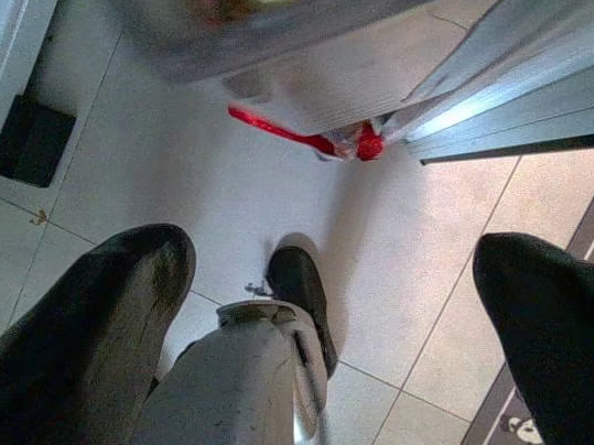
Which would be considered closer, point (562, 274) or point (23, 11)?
point (562, 274)

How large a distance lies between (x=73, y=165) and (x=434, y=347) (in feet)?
1.897

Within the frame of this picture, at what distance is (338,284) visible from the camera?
638 mm

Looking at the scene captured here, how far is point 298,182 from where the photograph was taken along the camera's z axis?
62.2 centimetres

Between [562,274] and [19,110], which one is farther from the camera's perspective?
[19,110]

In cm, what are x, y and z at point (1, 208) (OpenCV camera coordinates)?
(-44.0, -2.1, 67.6)

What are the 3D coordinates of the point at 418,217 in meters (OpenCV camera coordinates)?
(0.167, -0.007, 0.609)

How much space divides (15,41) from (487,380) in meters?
0.775

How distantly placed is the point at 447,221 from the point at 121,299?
0.582 meters

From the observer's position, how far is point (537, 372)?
0.080m

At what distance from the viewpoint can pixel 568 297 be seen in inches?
2.83

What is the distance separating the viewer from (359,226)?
0.621 m

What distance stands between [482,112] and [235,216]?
414 millimetres

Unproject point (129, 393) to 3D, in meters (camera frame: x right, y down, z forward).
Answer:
(-0.028, 0.028, 0.075)

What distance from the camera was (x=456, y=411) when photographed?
2.079ft

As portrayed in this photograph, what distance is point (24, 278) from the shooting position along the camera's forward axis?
2.259ft

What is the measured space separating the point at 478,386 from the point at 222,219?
1.412ft

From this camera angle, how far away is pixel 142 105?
0.625 meters

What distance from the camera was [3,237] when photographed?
2.239 feet

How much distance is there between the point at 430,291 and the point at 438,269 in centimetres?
3.3

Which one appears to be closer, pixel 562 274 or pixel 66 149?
pixel 562 274
